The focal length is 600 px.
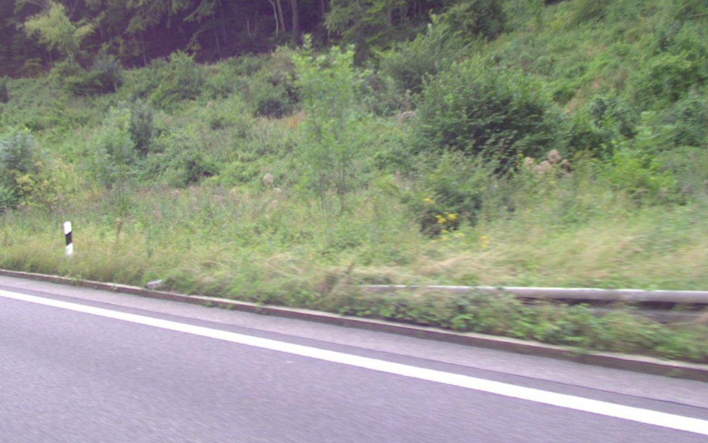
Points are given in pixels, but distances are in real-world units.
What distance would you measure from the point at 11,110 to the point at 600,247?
66117 mm

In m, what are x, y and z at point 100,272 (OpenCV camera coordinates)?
(-4.59, 0.91, 10.47)

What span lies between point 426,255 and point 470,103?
1565 centimetres

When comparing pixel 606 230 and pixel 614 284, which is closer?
pixel 614 284

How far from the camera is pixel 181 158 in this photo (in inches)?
1253

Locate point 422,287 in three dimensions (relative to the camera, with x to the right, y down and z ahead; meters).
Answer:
(0.78, 0.75, 7.34)

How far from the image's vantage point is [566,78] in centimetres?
3460

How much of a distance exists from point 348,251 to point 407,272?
11.7 feet

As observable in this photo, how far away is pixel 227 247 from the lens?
38.7 ft

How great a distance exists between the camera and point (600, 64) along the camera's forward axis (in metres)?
34.3

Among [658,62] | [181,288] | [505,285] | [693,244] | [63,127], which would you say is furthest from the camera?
[63,127]

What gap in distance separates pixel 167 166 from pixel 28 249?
25.1 m

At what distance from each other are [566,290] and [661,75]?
1044 inches

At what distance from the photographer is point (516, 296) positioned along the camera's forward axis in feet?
21.9

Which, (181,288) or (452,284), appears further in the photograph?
(181,288)

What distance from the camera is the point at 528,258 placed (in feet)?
26.7

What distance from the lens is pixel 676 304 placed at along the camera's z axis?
6065 mm

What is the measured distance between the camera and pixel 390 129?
30.6m

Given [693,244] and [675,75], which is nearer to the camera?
[693,244]

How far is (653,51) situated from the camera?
106 ft

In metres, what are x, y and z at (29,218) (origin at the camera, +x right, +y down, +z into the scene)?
(-11.18, -0.06, 19.47)

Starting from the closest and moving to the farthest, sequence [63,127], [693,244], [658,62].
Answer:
[693,244], [658,62], [63,127]

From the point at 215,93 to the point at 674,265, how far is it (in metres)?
56.6
